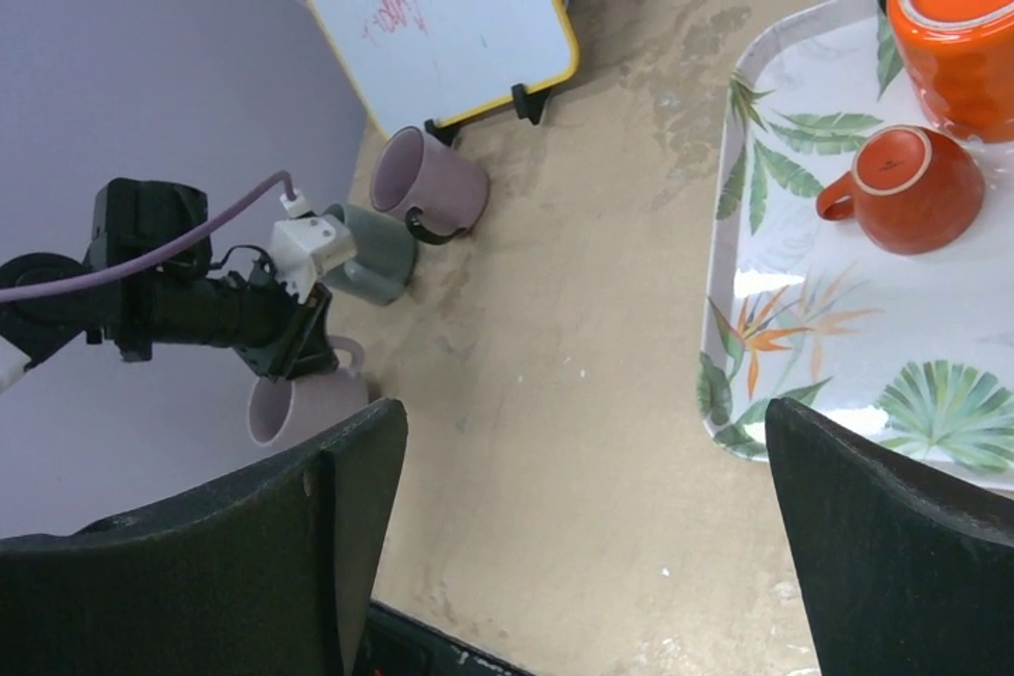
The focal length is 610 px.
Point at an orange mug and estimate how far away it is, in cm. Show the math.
Location: (910, 189)
Edges: (854, 162), (972, 221)
Apparent size = sqrt((972 - 854)**2 + (221 - 162)**2) = 132 px
True size ~ 7.1 cm
Distance = focal length * true size / apparent size = 610 * 7.1 / 132 = 32.8 cm
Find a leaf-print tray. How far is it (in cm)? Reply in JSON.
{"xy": [985, 351], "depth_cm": 31.1}
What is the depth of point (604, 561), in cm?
43.9
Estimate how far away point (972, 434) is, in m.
0.307
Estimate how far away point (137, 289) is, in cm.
43.5
